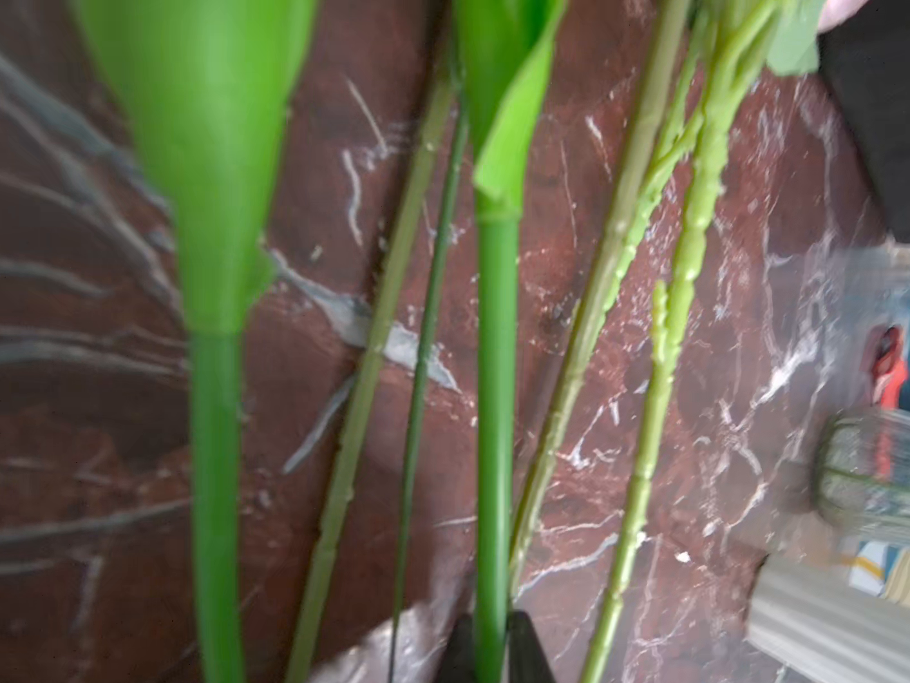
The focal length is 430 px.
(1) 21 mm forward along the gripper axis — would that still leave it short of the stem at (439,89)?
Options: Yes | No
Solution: Yes
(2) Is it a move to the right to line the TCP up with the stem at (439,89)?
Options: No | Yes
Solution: No
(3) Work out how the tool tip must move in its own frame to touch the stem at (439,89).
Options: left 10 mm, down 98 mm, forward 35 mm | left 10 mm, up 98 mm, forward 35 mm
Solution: left 10 mm, up 98 mm, forward 35 mm
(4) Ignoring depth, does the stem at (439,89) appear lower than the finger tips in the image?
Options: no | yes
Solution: no
